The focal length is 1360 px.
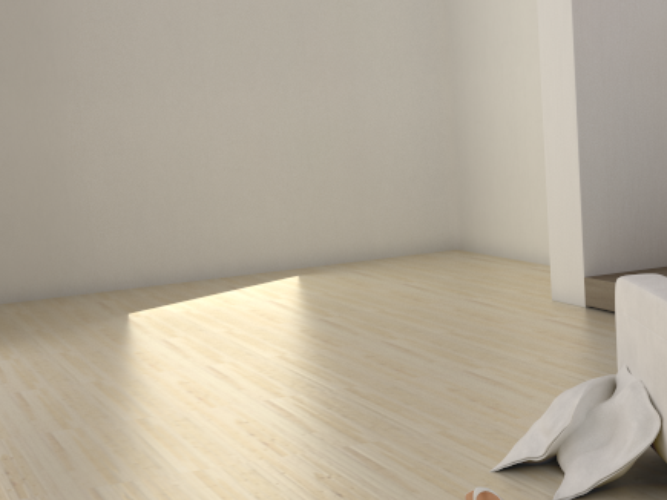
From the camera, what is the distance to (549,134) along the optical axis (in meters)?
7.43

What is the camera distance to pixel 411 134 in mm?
10120

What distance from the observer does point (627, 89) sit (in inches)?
285

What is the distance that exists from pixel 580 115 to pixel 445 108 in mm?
3092

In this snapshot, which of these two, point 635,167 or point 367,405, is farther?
point 635,167

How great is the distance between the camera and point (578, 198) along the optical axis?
722 centimetres

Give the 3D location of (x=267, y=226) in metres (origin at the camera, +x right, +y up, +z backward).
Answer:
(-0.48, 0.17, -9.78)

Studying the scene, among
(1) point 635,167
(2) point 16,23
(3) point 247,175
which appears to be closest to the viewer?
(1) point 635,167

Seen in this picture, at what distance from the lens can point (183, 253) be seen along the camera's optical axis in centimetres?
957

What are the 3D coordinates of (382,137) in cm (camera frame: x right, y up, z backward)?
(35, 82, -1005)

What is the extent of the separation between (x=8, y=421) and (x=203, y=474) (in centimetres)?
136

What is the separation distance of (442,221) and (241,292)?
2.06 meters

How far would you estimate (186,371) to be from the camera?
6273 mm

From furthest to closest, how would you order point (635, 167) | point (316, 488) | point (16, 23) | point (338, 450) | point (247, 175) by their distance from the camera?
1. point (247, 175)
2. point (16, 23)
3. point (635, 167)
4. point (338, 450)
5. point (316, 488)

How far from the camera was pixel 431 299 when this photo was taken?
26.0ft

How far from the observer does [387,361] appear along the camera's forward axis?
619 centimetres

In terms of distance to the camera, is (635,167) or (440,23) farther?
(440,23)

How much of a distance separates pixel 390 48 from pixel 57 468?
594 centimetres

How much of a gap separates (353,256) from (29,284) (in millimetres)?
2379

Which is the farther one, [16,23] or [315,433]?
[16,23]

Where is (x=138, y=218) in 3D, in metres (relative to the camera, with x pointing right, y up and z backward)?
(-1.36, 0.22, -9.44)

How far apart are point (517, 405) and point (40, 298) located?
4.90 metres

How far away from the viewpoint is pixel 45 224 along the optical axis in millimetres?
9212
